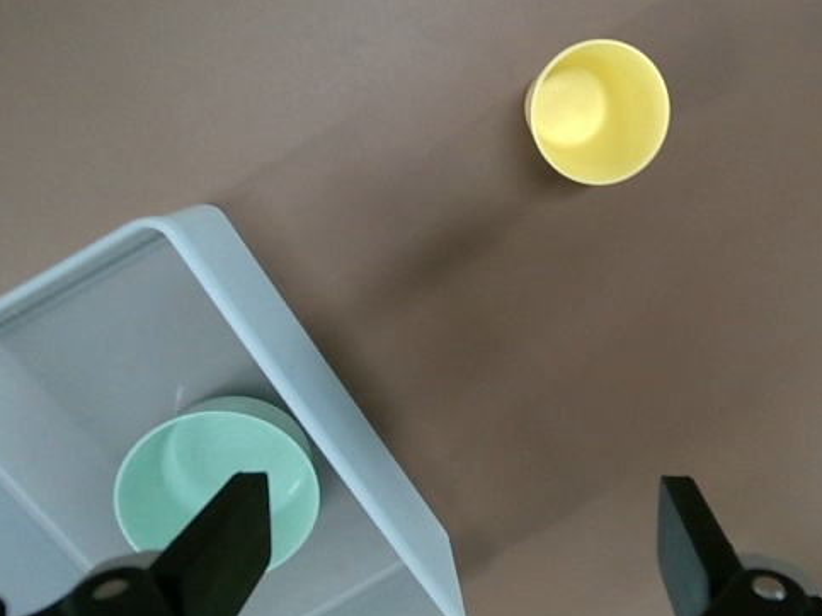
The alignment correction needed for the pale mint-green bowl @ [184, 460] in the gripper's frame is 21.2 cm to the left and 11.5 cm down.
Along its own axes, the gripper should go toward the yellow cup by 6.9 cm to the right and 12.7 cm up.
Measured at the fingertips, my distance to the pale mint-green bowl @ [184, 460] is 36.6 cm.
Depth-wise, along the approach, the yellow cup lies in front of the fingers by 27.9 cm.
